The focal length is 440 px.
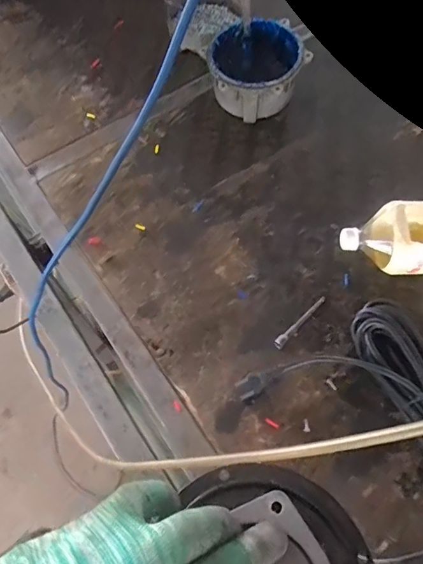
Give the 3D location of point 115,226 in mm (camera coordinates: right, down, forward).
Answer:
(-145, -84, 669)

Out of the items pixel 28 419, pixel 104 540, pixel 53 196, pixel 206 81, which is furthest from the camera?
pixel 28 419

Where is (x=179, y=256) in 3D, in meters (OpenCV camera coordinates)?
(-0.047, -0.037, 0.652)

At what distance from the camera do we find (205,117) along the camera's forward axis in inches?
29.49

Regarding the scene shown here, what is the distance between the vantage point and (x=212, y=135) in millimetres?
737

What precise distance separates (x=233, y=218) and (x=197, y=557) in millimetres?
519

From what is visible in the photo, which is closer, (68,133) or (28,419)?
(68,133)

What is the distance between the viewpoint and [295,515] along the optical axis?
0.876 ft

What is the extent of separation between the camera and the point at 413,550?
0.494m

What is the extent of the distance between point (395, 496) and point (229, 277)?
34.3cm

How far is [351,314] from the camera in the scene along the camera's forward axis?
60.9cm

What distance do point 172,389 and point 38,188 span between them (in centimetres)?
38.3

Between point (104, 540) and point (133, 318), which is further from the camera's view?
point (133, 318)

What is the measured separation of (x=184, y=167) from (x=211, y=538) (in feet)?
1.931

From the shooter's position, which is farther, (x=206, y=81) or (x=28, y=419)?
(x=28, y=419)

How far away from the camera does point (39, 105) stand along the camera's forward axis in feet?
2.515

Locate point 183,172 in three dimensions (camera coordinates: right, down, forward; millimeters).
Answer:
(-46, -176, 713)

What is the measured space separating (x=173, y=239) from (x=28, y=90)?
408mm

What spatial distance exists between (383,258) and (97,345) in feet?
2.766

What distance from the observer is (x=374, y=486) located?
518 millimetres

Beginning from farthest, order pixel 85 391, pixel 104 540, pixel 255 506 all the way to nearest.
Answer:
1. pixel 85 391
2. pixel 255 506
3. pixel 104 540

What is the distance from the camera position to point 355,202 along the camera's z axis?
682 millimetres

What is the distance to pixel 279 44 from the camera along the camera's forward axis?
739mm
